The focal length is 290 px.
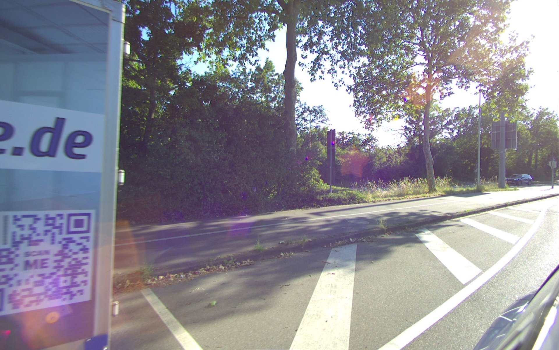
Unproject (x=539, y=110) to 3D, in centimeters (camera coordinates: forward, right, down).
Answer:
(5957, 5432, -1212)

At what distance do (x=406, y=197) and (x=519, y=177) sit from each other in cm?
4024

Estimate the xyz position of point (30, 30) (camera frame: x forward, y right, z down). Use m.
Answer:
(1.61, -1.37, -0.75)

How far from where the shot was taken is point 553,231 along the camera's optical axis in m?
7.70

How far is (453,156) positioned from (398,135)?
8.42 m

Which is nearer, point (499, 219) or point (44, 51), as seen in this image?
point (44, 51)

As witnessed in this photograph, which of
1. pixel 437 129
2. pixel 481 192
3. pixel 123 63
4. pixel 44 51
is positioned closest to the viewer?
pixel 44 51

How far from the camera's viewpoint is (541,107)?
196 ft

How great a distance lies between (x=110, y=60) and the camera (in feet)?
6.00

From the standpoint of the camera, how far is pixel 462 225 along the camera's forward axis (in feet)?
28.2

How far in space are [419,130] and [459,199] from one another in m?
31.7

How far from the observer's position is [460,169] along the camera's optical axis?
2048 inches

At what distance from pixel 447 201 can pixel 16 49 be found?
51.2 ft

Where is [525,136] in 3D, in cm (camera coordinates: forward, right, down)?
(4780, 4135, -551)

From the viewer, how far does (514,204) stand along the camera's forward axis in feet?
47.5

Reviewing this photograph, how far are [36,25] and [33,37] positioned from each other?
72 mm

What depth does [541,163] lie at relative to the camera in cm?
6766

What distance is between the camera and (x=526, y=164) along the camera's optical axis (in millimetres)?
60760

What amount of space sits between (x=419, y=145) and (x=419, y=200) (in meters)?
28.6

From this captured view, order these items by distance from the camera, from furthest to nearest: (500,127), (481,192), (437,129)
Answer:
(437,129), (500,127), (481,192)

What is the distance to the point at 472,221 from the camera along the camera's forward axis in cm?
937

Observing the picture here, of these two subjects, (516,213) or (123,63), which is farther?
(516,213)

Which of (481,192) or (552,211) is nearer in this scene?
(552,211)
